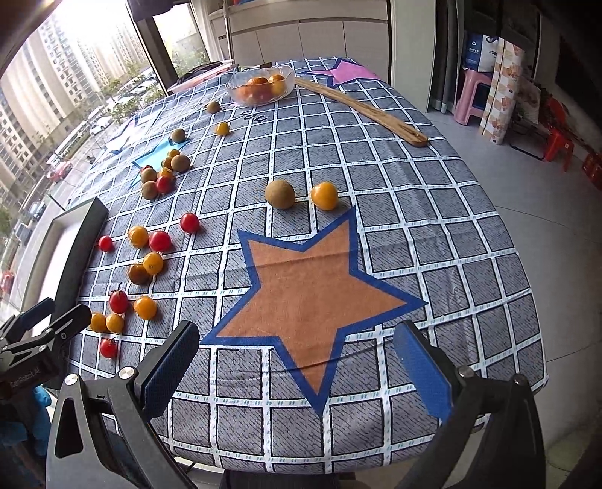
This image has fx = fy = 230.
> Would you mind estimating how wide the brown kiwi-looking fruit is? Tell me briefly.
Maybe 2.7 cm.
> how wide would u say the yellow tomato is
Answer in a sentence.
That'd be about 2.5 cm.
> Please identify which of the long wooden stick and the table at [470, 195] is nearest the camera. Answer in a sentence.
It's the table.
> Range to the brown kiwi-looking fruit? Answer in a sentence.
I'd say 19.7 cm.
